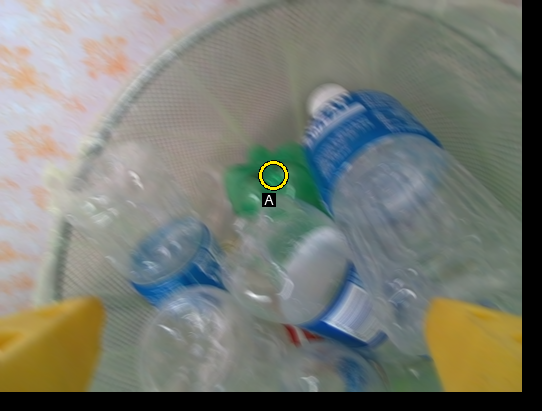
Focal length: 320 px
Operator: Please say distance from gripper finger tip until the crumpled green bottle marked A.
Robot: about 4.5 inches
